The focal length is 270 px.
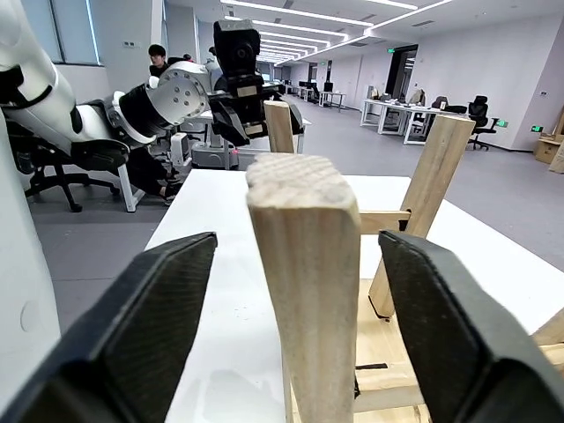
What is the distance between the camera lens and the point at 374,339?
29.5 cm

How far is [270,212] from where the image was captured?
0.265 feet

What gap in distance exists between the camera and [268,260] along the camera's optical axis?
91 mm

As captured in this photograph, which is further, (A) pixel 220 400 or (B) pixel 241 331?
(B) pixel 241 331

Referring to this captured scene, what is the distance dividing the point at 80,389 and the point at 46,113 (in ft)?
1.182

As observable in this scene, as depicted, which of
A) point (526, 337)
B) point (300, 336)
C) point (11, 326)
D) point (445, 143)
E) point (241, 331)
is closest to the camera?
point (526, 337)

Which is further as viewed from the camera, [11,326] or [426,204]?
[426,204]

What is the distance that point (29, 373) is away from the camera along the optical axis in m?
0.183

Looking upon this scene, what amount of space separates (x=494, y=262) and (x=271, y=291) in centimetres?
51.3

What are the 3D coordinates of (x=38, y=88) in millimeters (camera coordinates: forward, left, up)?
(263, 254, 136)

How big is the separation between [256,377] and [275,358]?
2.7cm

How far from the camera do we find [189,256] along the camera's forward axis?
85 millimetres

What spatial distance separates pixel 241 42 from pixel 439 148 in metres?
0.207

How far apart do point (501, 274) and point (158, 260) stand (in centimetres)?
52.6

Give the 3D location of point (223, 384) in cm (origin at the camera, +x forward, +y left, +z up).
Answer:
(24.9, 6.4, -14.9)

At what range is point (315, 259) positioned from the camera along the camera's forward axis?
86 millimetres

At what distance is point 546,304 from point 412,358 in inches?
17.53

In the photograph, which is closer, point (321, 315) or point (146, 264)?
point (146, 264)

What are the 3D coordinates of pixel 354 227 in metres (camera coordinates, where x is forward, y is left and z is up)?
(0.078, -0.018, -0.001)

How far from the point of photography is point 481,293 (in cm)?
6.1

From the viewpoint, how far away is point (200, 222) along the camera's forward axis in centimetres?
51.6

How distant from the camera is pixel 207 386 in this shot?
0.247 metres

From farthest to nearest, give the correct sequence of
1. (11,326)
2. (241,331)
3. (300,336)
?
(241,331) > (11,326) > (300,336)
